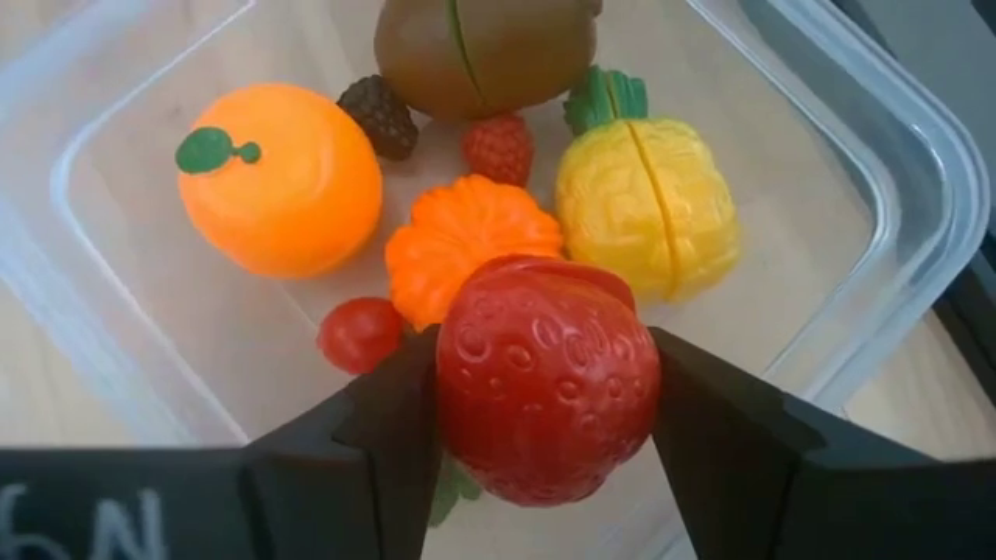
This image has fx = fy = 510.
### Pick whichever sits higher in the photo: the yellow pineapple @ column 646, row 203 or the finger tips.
the yellow pineapple @ column 646, row 203

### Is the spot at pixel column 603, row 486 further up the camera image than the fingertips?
no

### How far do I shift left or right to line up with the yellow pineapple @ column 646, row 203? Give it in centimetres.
2.9 right

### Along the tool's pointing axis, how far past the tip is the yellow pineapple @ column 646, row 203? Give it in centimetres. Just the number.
3.8

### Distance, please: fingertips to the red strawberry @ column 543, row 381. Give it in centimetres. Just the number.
2.7

